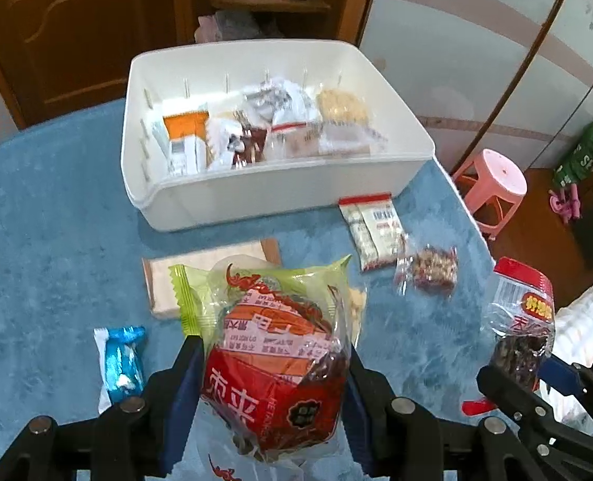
Locate a red-topped sachet with one point. [372, 231]
Can the camera see the white bin right now? (yes/no) yes
